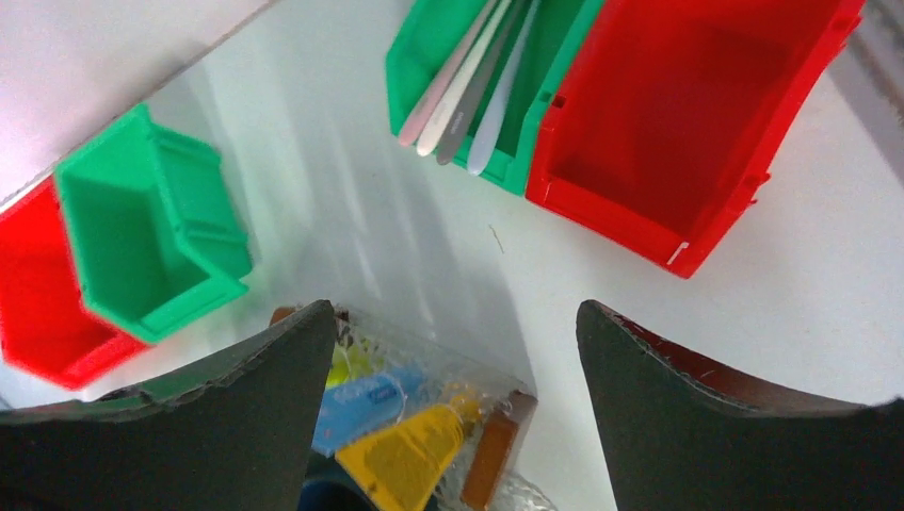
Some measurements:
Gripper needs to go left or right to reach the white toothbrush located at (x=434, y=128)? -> left
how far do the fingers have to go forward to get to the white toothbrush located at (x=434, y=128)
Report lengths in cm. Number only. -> 19.4
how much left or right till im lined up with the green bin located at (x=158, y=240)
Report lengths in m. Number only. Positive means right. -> -0.310
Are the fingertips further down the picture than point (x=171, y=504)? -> no
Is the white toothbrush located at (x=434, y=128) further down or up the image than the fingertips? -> up
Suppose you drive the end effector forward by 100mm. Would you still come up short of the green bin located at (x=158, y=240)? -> yes
